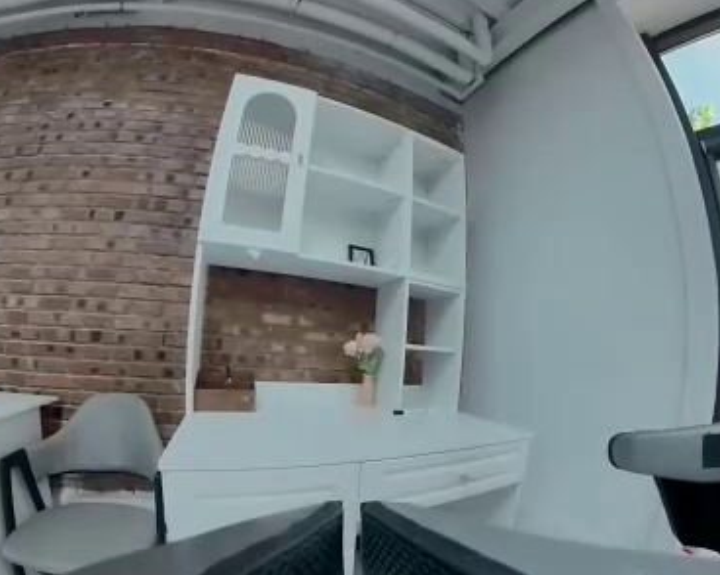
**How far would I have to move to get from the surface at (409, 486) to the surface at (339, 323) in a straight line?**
0.79m

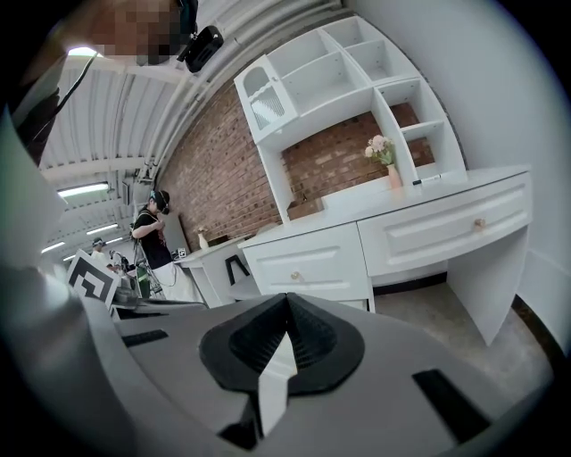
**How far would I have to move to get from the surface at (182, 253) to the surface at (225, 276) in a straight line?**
0.62m

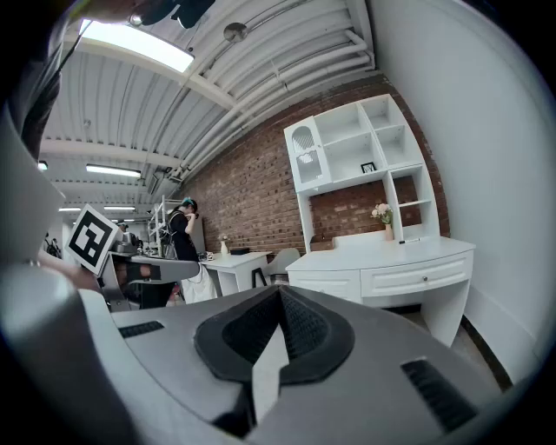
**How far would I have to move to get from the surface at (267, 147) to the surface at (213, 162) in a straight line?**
1.34m

